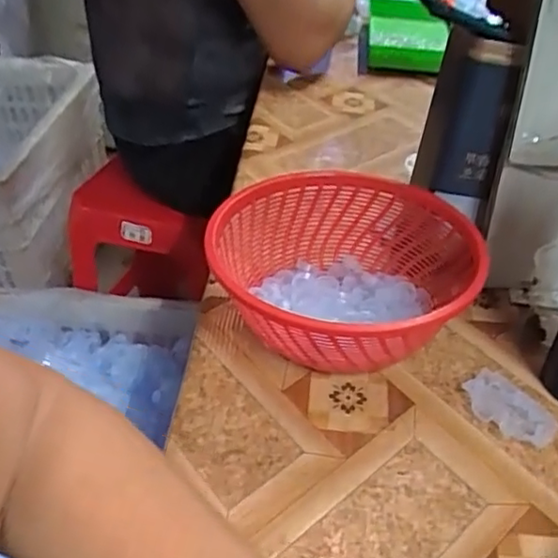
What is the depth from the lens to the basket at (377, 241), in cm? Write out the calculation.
Edges: (207, 263), (489, 263)
Actual span across the view ~ 22.3 cm
Span in the image = 489 - 207 = 282 px
Focal length ~ 620 px
Depth = focal length * actual span / span in the image = 620 * 22.3 / 282 = 49.0 cm
